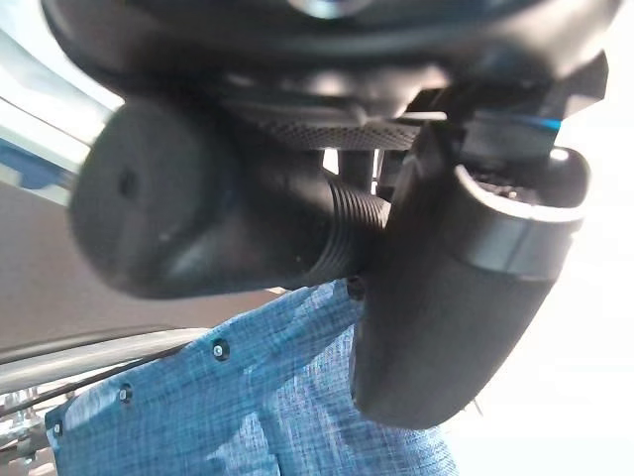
Which is more close to camera, the spot at (482, 355) or the spot at (314, 356)? the spot at (482, 355)
What is the distance between the camera and the spot at (401, 359)? Roughly is fine. 0.08 metres
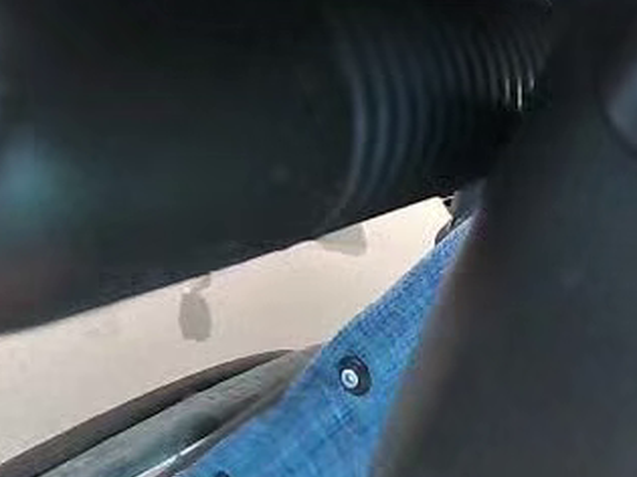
What is the distance between the camera and the spot at (427, 415)? Roughly is fine. 0.07 metres
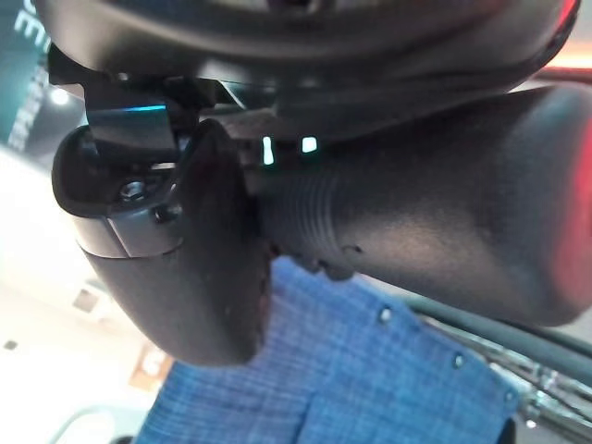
What is the distance between the camera and the spot at (312, 222)? Roughly is fine. 0.07 metres
